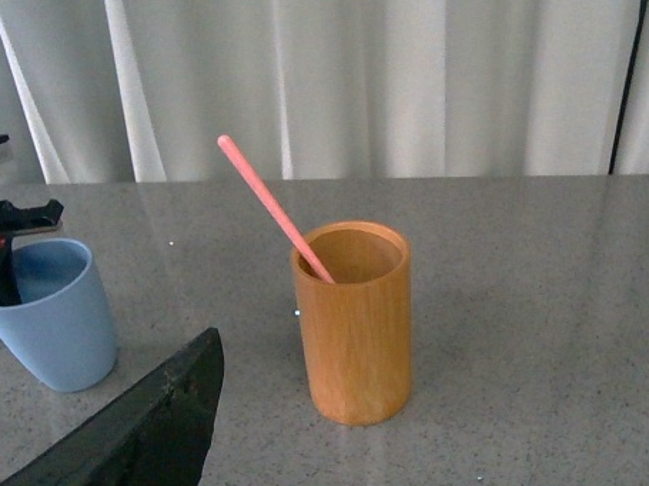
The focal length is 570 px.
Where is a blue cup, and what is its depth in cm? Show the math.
Location: (62, 335)
Edges: (10, 350), (100, 284)
Size in the image = sqrt((100 - 10)^2 + (350 - 284)^2) = 112 px
Real size: about 7.7 cm
Depth = focal length * real size / size in the image = 570 * 7.7 / 112 = 39.2 cm
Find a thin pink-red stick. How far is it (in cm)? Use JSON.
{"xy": [226, 143], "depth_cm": 32.9}
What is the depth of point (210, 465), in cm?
38.2
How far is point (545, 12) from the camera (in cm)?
67.5
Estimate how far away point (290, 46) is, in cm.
67.1
